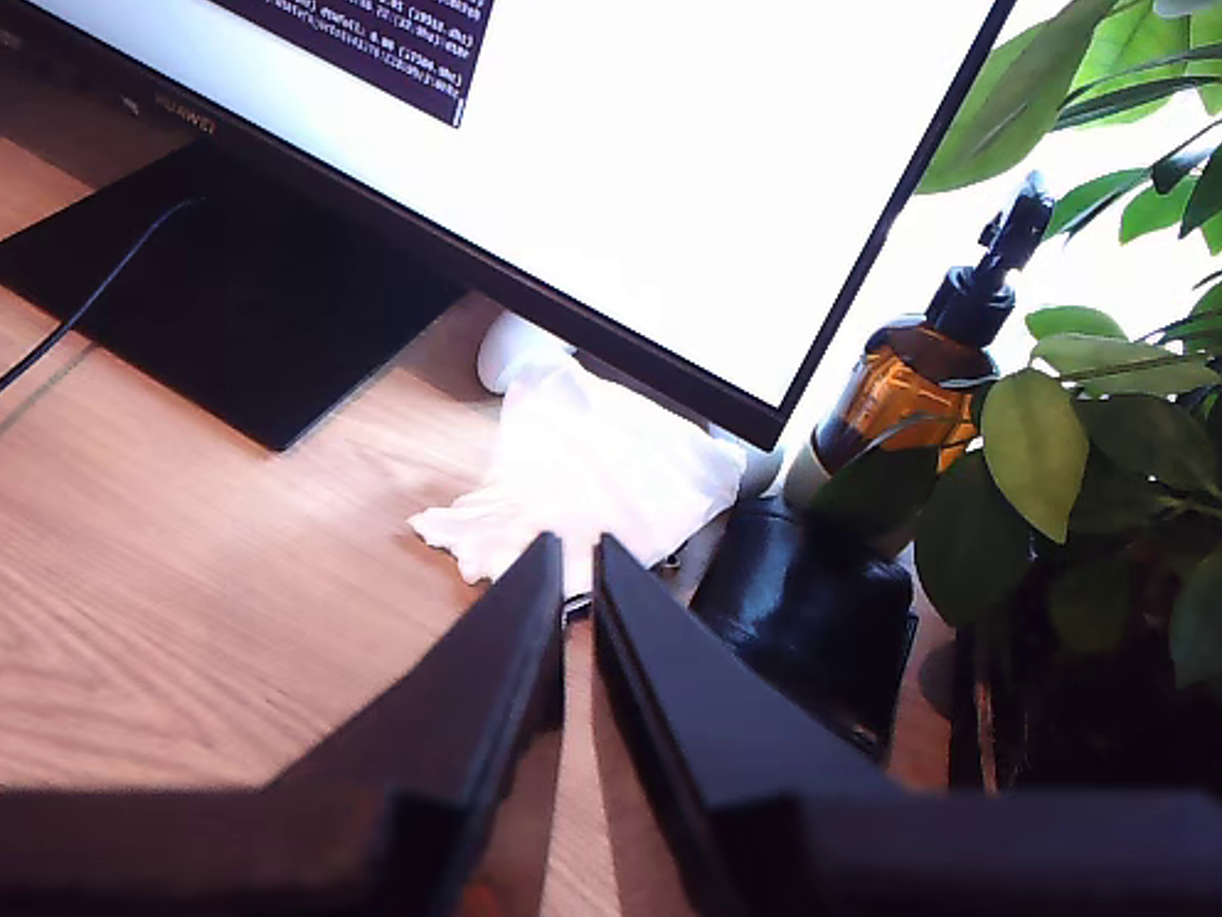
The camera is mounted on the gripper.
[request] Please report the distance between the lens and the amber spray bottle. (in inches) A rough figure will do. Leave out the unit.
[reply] 19
